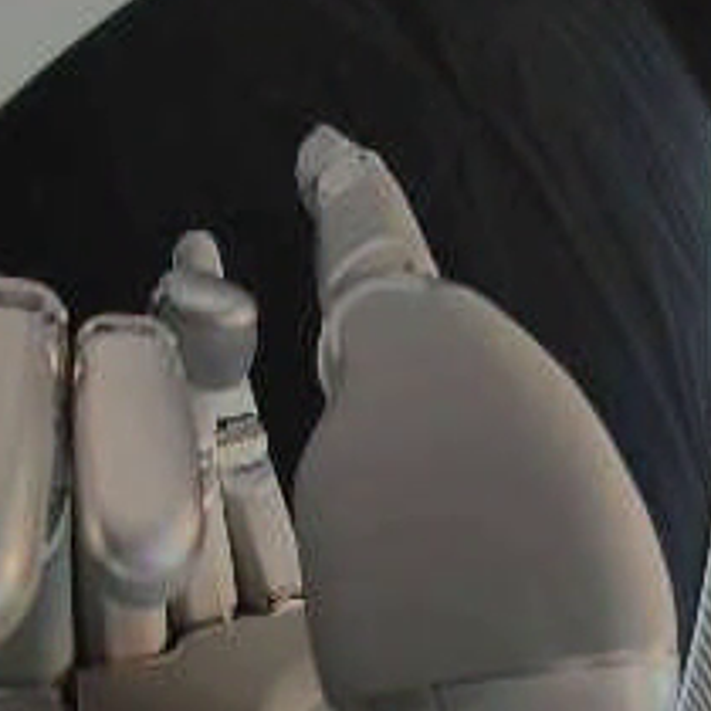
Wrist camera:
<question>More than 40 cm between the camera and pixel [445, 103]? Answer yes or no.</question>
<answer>Yes</answer>
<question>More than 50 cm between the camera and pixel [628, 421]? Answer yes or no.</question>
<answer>Yes</answer>
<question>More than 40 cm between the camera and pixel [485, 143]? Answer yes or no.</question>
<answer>Yes</answer>
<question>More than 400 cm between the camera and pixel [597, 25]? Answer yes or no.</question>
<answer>No</answer>
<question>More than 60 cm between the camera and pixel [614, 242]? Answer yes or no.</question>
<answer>Yes</answer>
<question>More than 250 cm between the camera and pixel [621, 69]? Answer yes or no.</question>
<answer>No</answer>
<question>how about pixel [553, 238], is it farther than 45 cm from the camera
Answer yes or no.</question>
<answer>Yes</answer>
